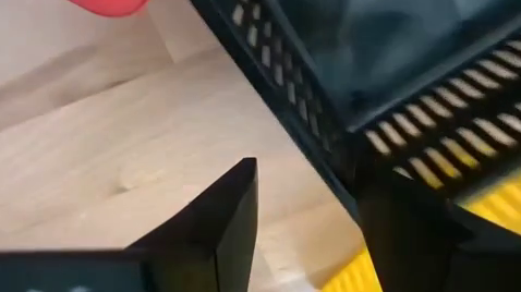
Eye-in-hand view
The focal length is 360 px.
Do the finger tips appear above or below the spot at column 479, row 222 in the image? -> above
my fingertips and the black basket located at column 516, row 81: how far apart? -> 3.8 in
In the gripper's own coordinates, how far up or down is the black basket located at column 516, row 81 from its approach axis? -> 0.9 in up
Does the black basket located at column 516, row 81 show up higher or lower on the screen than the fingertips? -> higher
